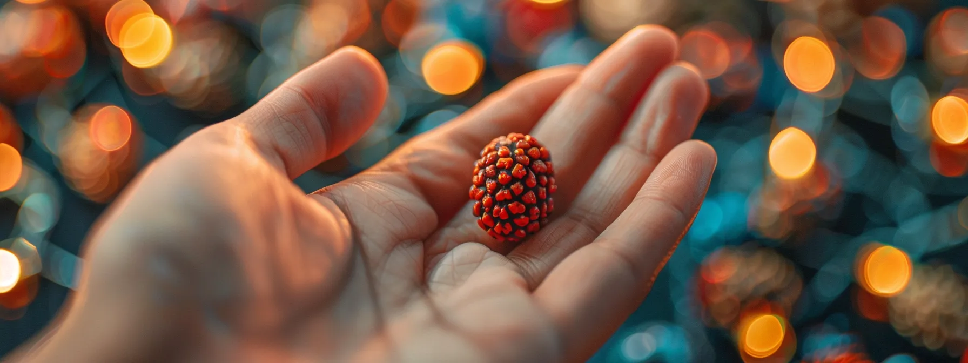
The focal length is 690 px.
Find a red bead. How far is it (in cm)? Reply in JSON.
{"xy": [512, 188], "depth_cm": 17.0}
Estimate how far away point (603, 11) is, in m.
0.23
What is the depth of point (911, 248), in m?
0.21
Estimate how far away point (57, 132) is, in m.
0.23
